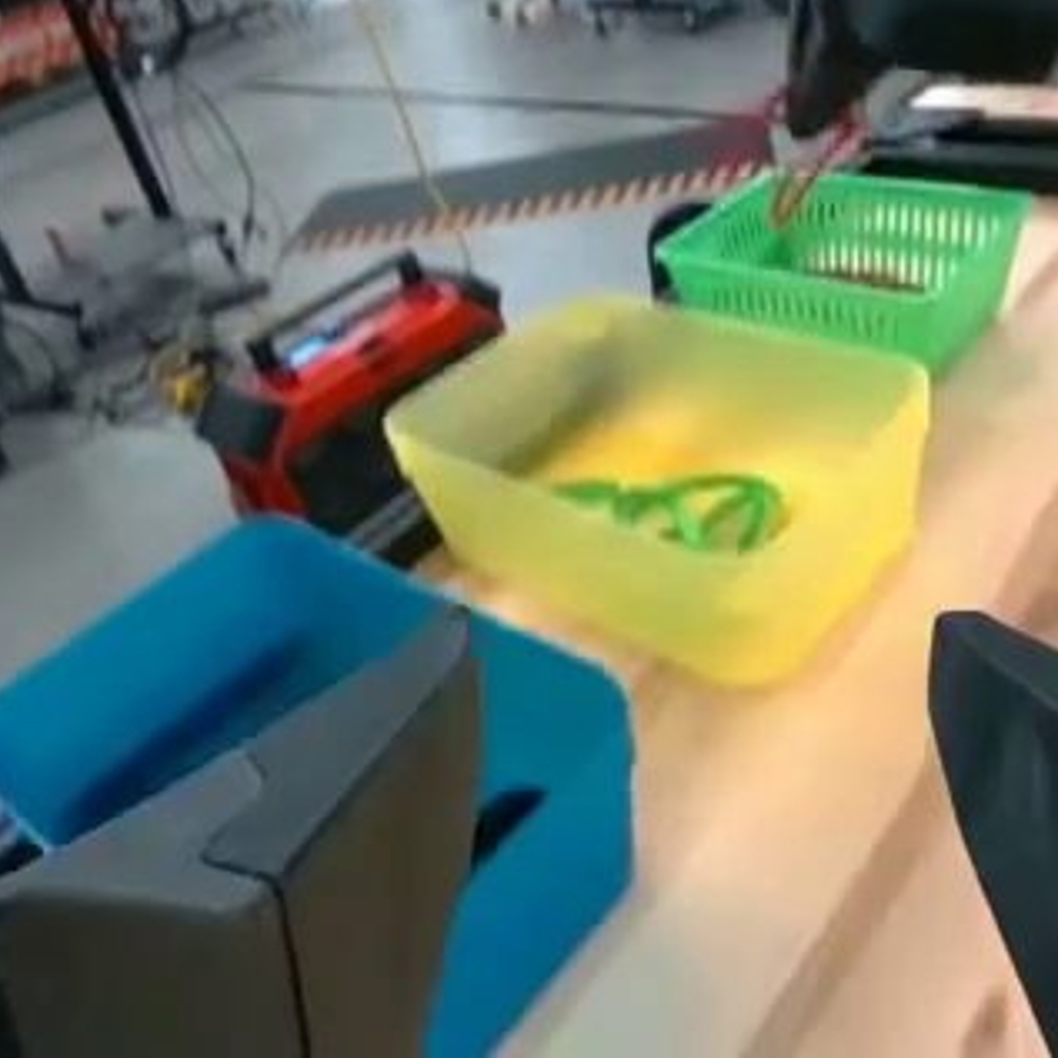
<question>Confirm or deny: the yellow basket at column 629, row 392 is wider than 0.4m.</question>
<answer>no</answer>
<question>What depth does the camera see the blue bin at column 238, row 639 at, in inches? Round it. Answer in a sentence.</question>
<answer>The blue bin at column 238, row 639 appears at a camera distance of 15in.</answer>
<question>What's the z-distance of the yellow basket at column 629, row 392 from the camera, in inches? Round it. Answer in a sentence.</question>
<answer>Seen from the camera, the yellow basket at column 629, row 392 lies at a depth of 20in.</answer>
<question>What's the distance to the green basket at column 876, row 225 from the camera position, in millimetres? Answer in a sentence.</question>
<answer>In this image, the depth of the green basket at column 876, row 225 is roughly 570mm.</answer>
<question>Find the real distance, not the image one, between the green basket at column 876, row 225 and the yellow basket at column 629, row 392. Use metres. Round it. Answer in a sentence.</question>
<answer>Between the green basket at column 876, row 225 and the yellow basket at column 629, row 392, the distance is 0.17m.</answer>
